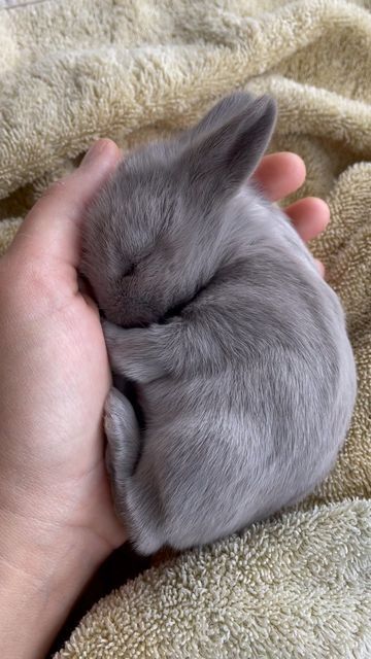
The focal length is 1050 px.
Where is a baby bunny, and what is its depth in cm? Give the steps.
Location: (211, 337)
Edges: (199, 124), (227, 531)
Size in the image = √((227 - 199)² + (531 - 124)²) = 408 px
Actual size ≈ 11.0 cm
Depth = focal length · actual size / size in the image = 1050 · 11.0 / 408 = 28.3 cm
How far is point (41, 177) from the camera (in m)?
0.355
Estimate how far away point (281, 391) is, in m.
0.275
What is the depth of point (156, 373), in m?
0.287
